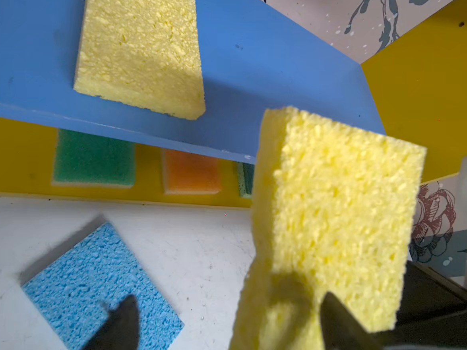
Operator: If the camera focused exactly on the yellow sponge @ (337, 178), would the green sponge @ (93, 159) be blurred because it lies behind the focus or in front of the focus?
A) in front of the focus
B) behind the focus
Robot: B)
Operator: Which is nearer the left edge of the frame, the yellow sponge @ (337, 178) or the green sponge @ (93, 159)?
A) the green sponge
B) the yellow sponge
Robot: A)
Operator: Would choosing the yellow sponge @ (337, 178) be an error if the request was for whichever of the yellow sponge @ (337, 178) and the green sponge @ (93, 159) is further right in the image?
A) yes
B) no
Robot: B)
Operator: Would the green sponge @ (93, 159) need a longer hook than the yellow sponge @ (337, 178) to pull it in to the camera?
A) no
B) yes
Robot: B)
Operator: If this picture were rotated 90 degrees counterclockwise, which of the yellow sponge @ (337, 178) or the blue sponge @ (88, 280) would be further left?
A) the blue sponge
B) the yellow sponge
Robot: B)
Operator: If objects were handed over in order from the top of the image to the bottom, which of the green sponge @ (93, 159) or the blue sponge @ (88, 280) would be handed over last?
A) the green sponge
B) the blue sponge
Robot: B)
